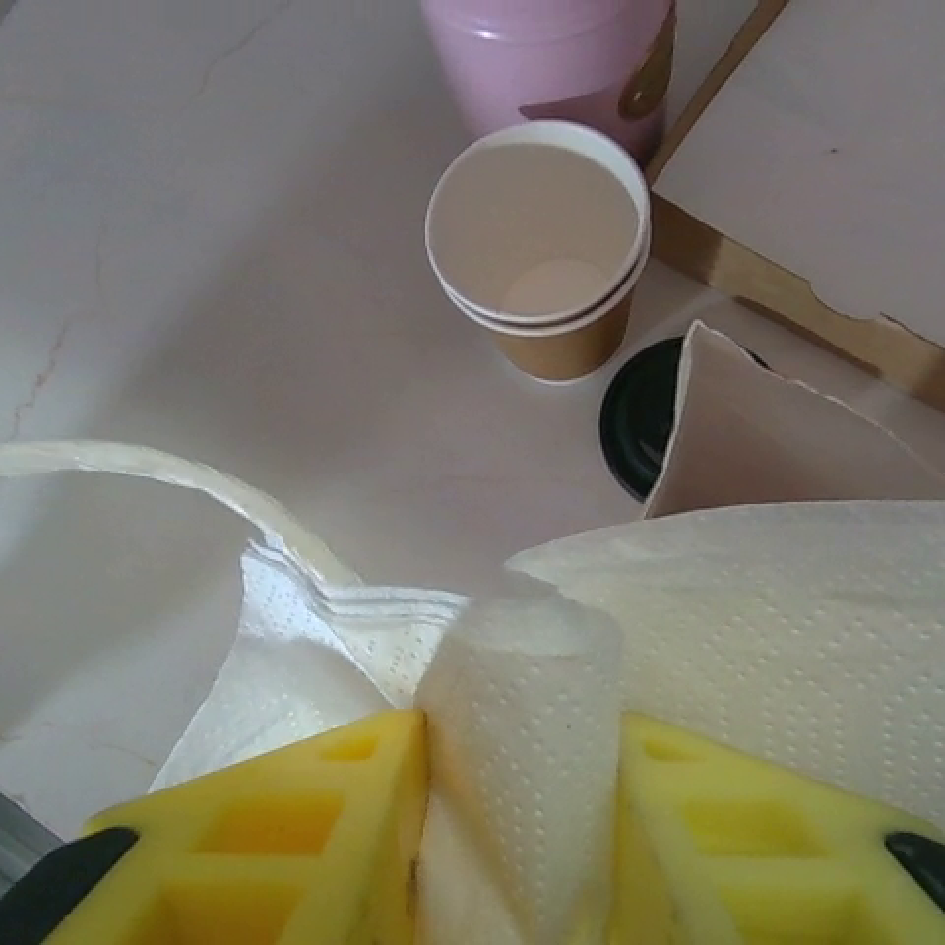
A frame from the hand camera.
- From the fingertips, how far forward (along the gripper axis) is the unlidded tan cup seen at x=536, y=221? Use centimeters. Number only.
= 28.7
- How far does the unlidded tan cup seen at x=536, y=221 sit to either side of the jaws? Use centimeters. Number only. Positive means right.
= 1.2
